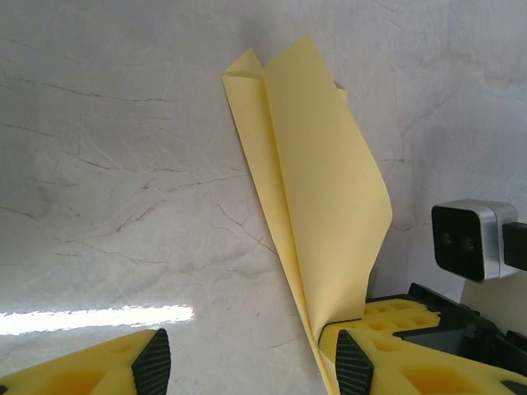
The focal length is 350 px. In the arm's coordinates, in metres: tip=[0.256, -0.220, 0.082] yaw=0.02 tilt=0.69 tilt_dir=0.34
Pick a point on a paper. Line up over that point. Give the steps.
Paper: pixel (317, 176)
Where the gripper would land: (152, 270)
Gap right in the image ≈ 0.072 m
Gap up in the image ≈ 0.035 m
Image right, in the arm's axes = (cos(yaw), sin(yaw)) = (cos(0.02), sin(0.02)) = (1.000, 0.020)
Image up, in the arm's axes = (-sin(yaw), cos(yaw)) = (-0.020, 1.000)
Move = gap right × image right + gap up × image up = 0.072 × (1.000, 0.020) + 0.035 × (-0.020, 1.000) = (0.071, 0.036) m
Target = tip + move = (0.256, -0.220) + (0.071, 0.036) = (0.327, -0.184) m
Length of the move = √(0.071² + 0.036²) = 0.080 m
Lined up before the move (within 0.02 m)? 0.080 ≥ 0.02, so no
